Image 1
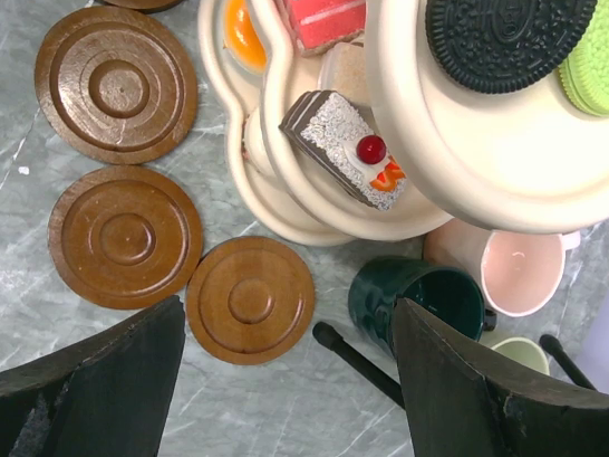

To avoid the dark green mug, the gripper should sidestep left.
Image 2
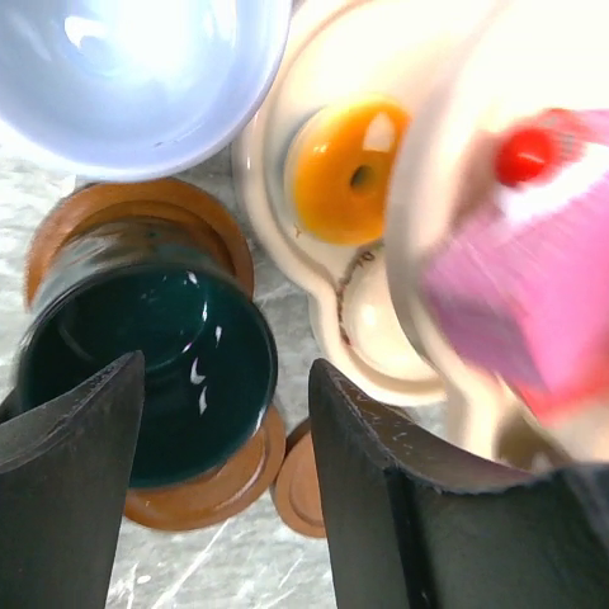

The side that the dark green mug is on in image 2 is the left.
